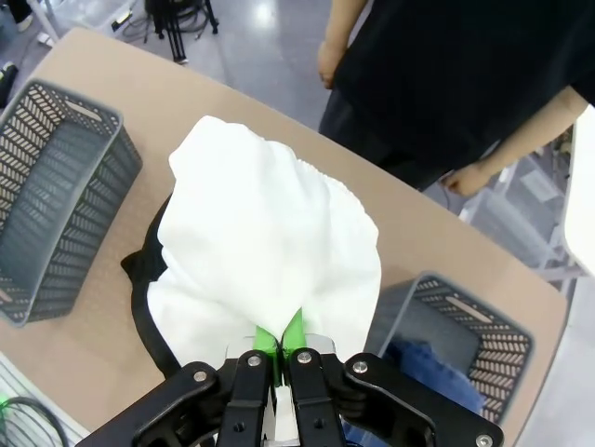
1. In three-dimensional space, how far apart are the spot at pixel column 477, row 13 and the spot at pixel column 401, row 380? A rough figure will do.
roughly 0.44 m
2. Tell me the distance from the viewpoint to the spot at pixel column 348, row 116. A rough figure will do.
roughly 0.68 m
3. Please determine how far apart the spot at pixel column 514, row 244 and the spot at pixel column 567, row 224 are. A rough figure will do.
roughly 1.08 m
